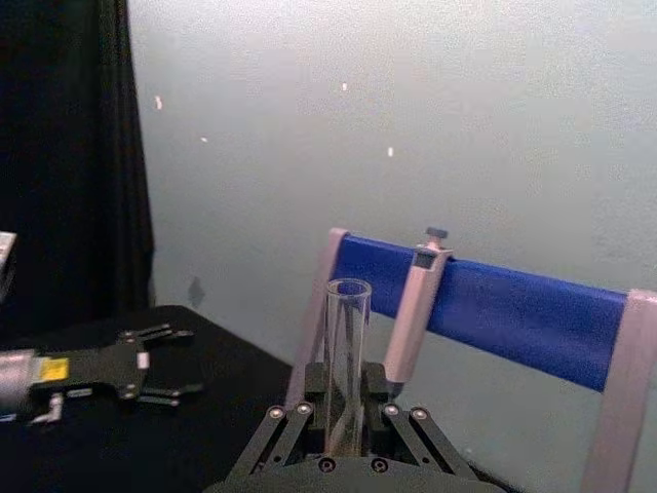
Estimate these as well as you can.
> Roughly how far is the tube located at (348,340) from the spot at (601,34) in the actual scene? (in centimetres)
Roughly 38.0 centimeters in a straight line.
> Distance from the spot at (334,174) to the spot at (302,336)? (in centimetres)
It comes to 24.5 centimeters.
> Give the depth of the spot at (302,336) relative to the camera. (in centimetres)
It's 44.5 centimeters away.
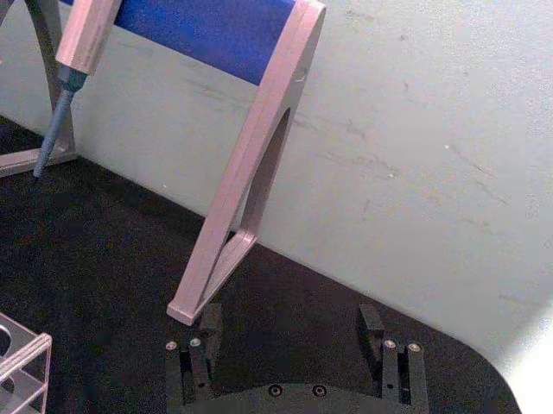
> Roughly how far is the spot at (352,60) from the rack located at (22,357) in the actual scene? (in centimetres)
Roughly 35.7 centimeters in a straight line.
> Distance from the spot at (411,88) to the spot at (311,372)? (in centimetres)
It comes to 29.3 centimeters.
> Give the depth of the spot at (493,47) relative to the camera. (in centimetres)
It's 31.5 centimeters away.
